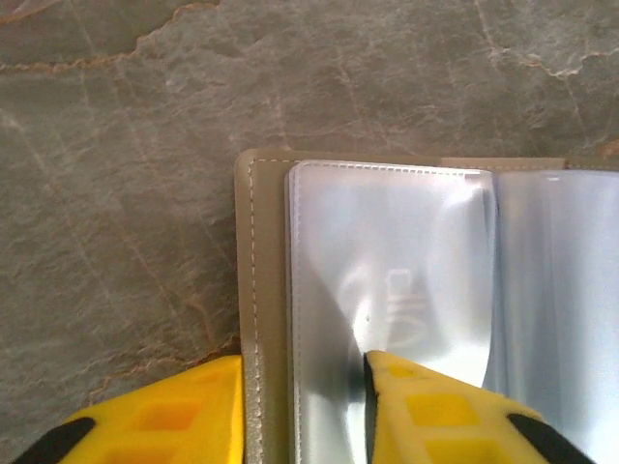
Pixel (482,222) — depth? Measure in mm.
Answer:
104 millimetres.
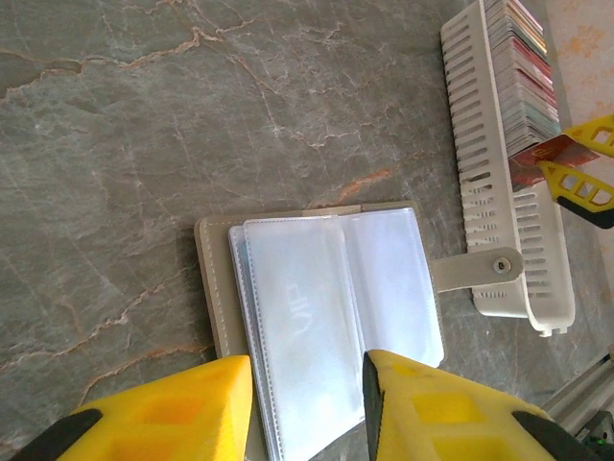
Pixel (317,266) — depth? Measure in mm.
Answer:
172 millimetres.
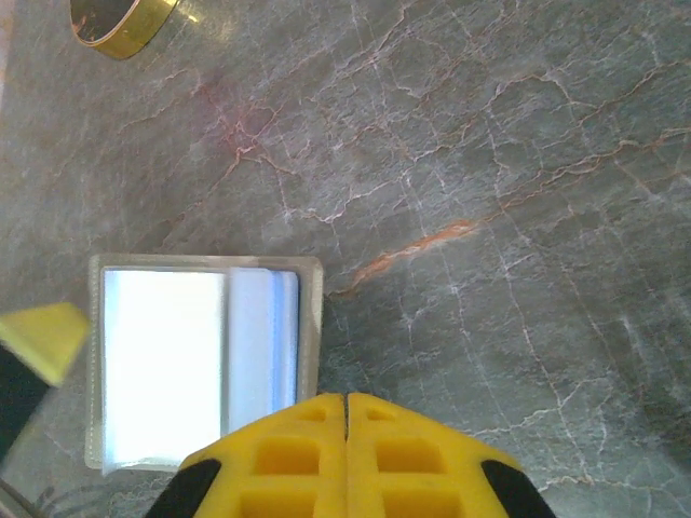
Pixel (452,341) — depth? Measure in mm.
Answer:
144 millimetres.
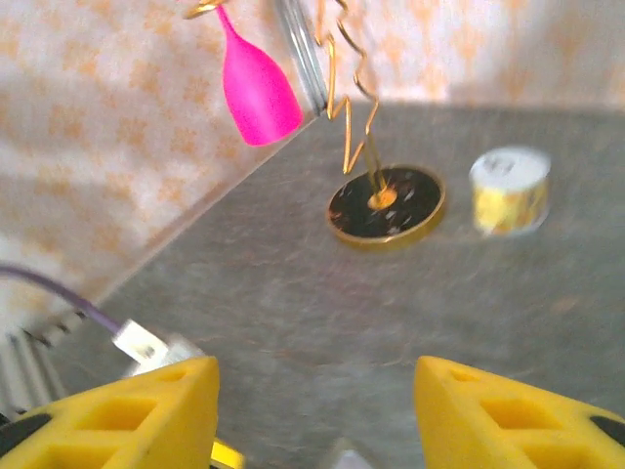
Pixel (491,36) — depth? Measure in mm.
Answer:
570 millimetres.
